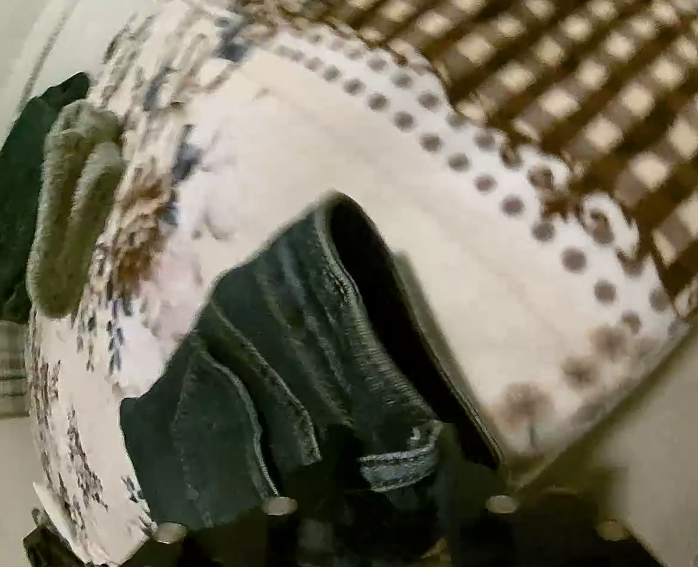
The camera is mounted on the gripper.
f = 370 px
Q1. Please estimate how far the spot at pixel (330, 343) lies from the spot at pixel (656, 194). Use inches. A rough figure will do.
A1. Roughly 7 inches

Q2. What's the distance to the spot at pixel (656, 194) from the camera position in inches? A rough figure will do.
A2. Roughly 5 inches

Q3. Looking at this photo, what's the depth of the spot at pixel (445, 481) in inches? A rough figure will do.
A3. Roughly 3 inches

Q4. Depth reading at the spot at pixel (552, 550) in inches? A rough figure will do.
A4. Roughly 2 inches

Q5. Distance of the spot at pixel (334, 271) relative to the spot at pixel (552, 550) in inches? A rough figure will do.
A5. Roughly 5 inches

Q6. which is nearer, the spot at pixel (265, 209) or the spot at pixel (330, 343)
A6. The spot at pixel (330, 343)

